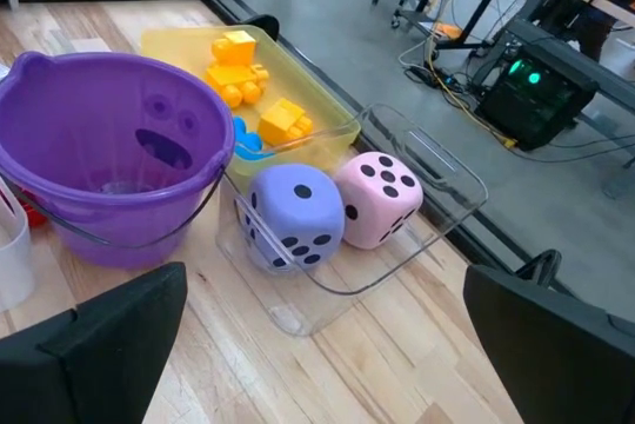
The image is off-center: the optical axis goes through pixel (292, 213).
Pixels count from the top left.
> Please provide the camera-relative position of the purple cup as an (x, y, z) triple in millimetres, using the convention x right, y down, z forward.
(-176, -62, 366)
